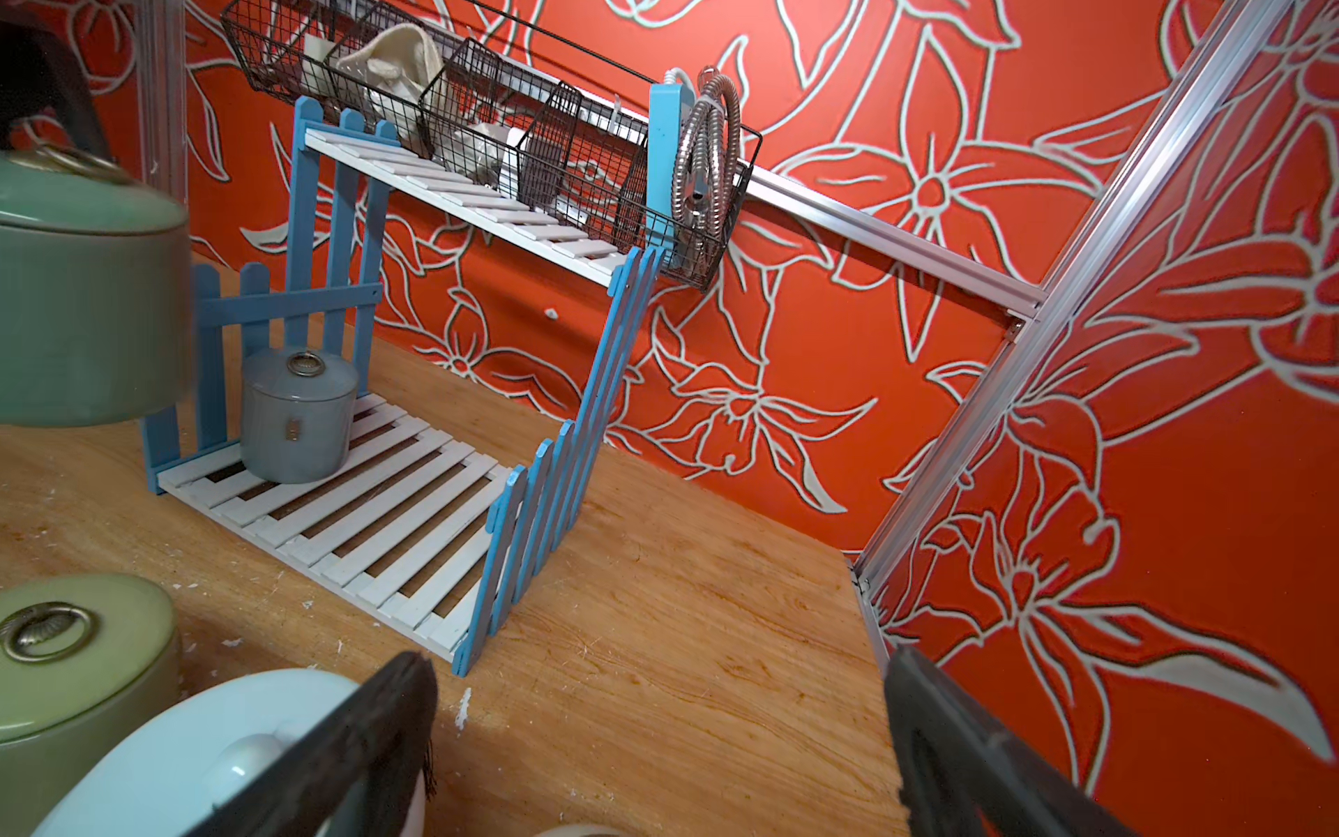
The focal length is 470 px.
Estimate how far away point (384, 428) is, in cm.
52.6
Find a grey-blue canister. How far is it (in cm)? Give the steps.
Location: (298, 416)
Edge pixels: (296, 483), (301, 347)
Span in the image = sqrt((301 - 296)**2 + (483 - 347)**2) = 136 px
Physical span ~ 11.0 cm
Distance from the camera = focal length * physical span / span in the image = 470 * 11.0 / 136 = 38.0 cm
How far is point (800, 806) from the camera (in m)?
0.358
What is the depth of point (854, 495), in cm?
69.3
